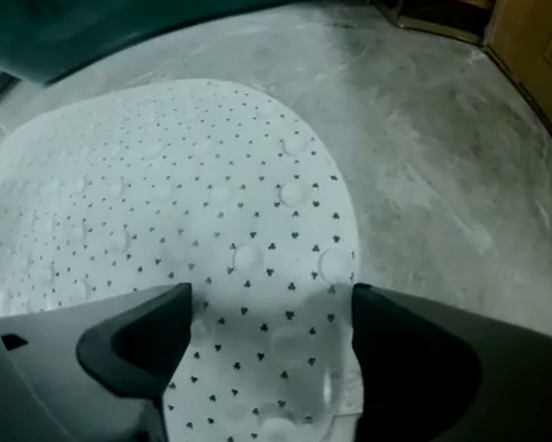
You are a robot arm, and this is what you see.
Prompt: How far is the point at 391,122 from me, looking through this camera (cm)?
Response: around 15.1cm

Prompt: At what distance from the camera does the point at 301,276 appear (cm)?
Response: around 12.1cm

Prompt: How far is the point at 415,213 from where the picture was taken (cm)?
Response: around 12.2cm

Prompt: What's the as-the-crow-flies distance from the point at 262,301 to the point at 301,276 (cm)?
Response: around 3.3cm

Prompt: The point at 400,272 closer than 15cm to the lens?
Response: yes

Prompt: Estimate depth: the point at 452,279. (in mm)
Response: around 105mm

